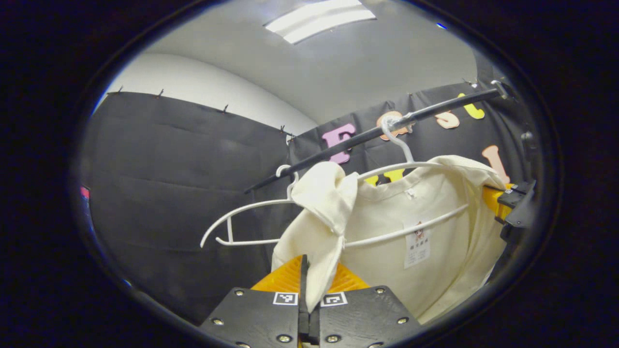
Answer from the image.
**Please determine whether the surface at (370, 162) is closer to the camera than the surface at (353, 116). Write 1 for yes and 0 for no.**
1

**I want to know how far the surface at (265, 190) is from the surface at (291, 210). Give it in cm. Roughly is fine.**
28

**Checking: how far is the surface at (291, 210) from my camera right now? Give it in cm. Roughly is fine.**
118

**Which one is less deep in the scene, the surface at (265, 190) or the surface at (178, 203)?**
surface at (178, 203)

